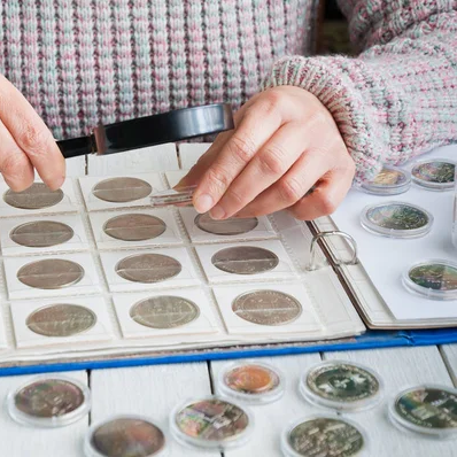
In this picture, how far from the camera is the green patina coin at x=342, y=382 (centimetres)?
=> 60.4 cm.
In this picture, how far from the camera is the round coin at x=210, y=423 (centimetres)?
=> 57.9 cm.
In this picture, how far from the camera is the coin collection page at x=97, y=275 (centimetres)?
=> 67.8 cm.
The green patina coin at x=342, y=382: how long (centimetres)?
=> 3.2 cm.
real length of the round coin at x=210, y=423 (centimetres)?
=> 3.1 cm.
